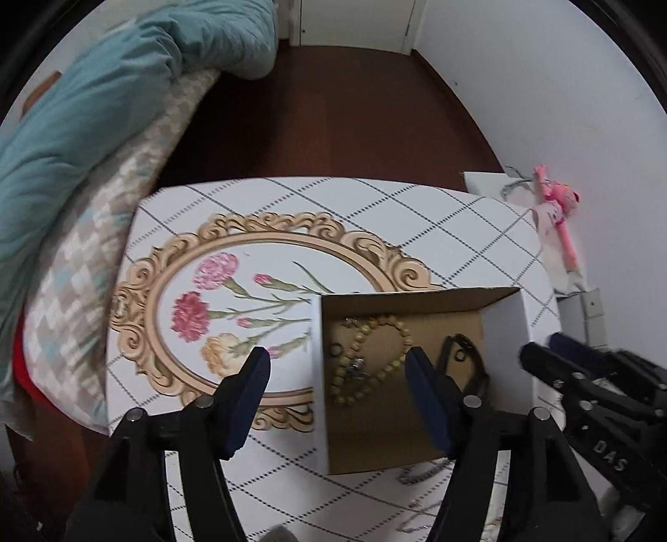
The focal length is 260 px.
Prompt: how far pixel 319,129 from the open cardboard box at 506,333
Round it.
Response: 100 cm

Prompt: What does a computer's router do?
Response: Forwards data between networks.

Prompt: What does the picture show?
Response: A robot gripper is over a small table with a floral, diamond-patterned top and an open box holding a beaded bracelet and a dark looped item, beside a bed in a room with a dark wooden floor.

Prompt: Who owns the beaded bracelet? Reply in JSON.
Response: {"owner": null, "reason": "The photo doesn't show who owns the bracelet."}

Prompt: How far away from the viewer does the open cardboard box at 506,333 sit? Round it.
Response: 19 cm

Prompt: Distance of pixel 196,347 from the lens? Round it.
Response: 21 cm

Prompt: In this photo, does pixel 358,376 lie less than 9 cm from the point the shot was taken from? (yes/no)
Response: no

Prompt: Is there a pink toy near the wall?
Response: Yes, a pink toy is near the wall on the right.

